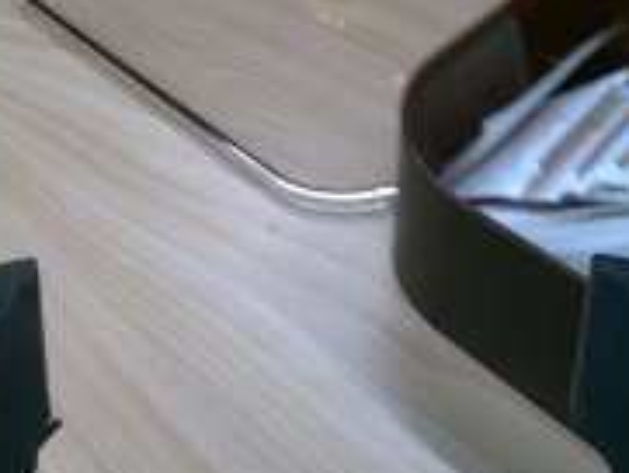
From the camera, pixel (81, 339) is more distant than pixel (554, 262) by two inches.
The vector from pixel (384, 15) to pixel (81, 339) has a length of eight inches.
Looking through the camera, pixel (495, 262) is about eight inches away.
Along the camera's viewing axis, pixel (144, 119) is twelve inches out.
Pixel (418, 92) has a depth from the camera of nine inches.
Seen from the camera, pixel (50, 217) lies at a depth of eleven inches.
